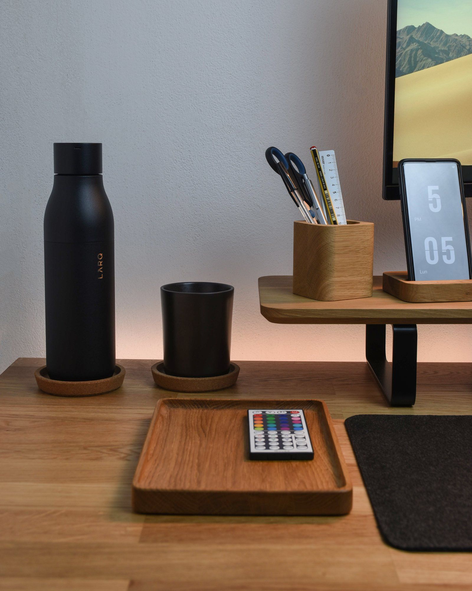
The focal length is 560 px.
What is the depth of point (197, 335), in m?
0.785
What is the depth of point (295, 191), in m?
0.771
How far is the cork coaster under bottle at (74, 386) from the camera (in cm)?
76.4
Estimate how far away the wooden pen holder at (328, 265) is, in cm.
74.2
